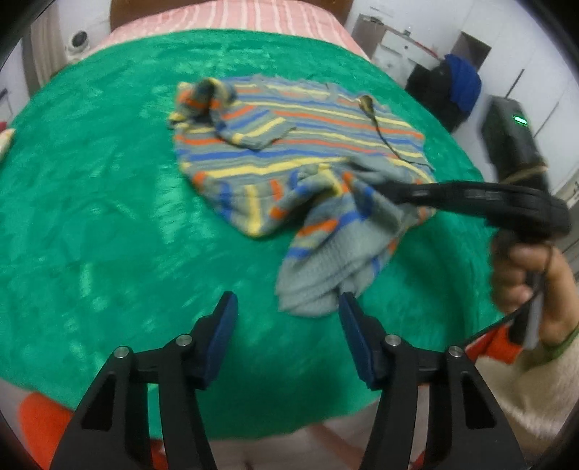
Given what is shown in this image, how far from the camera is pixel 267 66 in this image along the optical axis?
1.341 feet

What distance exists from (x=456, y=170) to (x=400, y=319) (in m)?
0.401

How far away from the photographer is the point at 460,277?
22.4 centimetres

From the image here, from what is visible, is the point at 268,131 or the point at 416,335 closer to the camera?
the point at 416,335

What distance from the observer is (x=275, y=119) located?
270 millimetres

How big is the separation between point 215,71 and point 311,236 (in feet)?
1.411

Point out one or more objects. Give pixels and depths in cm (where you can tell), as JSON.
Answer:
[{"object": "green light", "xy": [520, 120]}, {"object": "green bedspread", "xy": [108, 217], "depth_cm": 16.0}, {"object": "small knitted sweater", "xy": [290, 144], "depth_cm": 25.0}, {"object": "pink striped sheet", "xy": [253, 14]}]

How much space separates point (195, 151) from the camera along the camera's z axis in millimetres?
212

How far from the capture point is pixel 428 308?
19.3cm

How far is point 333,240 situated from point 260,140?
5.82 inches

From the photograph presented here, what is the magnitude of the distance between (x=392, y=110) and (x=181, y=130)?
18.19 inches

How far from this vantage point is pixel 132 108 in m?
0.242

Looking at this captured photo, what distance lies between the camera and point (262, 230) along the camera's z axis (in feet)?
0.596

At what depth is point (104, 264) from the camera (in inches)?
5.57

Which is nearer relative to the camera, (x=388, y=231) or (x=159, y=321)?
(x=159, y=321)

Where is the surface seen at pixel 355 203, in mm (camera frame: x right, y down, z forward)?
(55, -29, 173)

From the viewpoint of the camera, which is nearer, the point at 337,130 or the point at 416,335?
the point at 416,335

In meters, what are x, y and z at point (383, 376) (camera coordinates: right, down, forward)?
(0.033, 0.048, 0.062)
